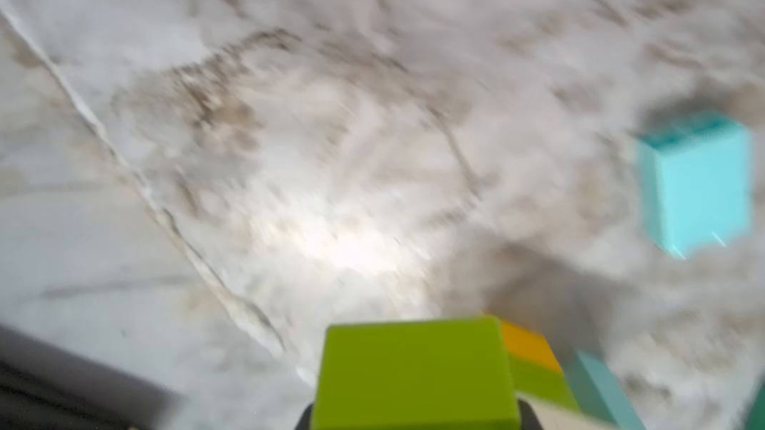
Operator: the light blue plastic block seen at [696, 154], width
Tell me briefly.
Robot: The true width of the light blue plastic block seen at [696, 154] is 1.5 inches.
